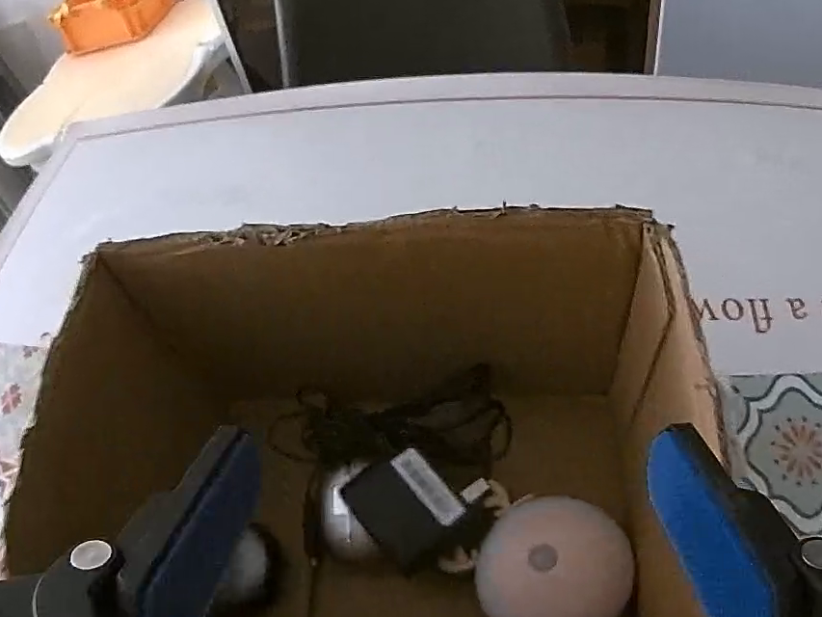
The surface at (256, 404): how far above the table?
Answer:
Its height is 15mm.
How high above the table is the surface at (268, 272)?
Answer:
Its height is 133mm.
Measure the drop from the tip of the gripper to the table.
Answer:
The tips are 181mm up.
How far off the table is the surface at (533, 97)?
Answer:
It's 0mm up.
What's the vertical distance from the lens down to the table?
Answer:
The camera is at 306mm.
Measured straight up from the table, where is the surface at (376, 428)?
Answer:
Its height is 38mm.
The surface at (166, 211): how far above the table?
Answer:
It's 0mm up.
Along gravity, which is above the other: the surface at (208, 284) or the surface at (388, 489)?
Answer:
The surface at (208, 284) is higher.
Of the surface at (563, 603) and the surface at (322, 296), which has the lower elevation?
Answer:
The surface at (563, 603) is lower.
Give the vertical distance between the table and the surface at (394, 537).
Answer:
It's 48mm up.
